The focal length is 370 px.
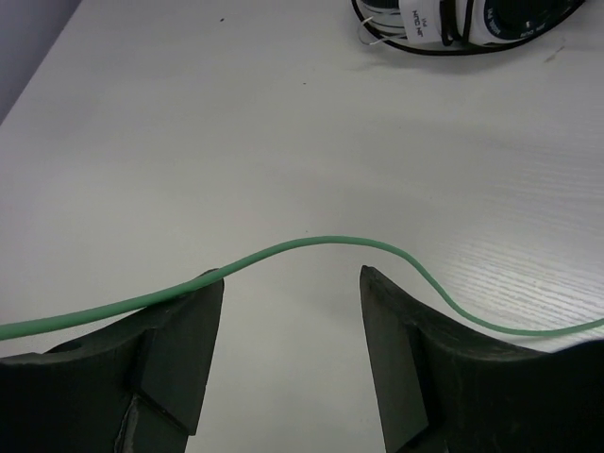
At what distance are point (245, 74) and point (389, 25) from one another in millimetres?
156

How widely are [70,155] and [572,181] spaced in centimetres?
50.1

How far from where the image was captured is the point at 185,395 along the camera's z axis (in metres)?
0.104

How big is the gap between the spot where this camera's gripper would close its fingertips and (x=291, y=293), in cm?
14.2

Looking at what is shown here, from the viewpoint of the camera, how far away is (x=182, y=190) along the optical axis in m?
0.361

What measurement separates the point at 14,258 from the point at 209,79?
29.3 cm

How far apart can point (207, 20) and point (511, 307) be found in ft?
1.447

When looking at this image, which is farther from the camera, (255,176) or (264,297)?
(255,176)

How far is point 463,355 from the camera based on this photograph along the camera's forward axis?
0.063m

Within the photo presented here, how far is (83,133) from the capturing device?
44.7cm

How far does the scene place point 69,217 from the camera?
403 millimetres

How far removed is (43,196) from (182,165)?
0.192 m

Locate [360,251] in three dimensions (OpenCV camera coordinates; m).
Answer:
(0.043, 0.017, 0.281)

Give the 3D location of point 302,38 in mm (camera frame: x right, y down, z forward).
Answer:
(-1, -195, 379)

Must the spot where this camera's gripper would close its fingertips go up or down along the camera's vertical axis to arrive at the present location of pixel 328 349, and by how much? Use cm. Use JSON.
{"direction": "down", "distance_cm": 6.6}

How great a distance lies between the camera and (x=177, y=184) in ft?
1.201

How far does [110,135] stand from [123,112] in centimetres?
3.1

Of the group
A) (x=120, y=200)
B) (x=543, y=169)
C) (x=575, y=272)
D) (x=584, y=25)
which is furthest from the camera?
(x=120, y=200)

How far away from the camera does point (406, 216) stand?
0.913 feet

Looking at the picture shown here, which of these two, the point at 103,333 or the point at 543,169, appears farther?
the point at 543,169

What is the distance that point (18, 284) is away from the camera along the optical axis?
394 mm

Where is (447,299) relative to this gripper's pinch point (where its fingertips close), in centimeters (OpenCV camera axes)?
(10.1, 2.7, 9.7)

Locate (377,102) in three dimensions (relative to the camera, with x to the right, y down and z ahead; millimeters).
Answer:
(64, -110, 322)

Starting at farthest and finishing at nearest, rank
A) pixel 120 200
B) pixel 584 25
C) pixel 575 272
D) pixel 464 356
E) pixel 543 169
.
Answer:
pixel 120 200
pixel 584 25
pixel 543 169
pixel 575 272
pixel 464 356

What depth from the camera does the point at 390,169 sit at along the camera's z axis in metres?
0.296

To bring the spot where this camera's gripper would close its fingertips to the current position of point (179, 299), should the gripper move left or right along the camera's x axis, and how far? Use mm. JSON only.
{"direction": "left", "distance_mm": 31}

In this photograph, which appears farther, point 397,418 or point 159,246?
point 159,246
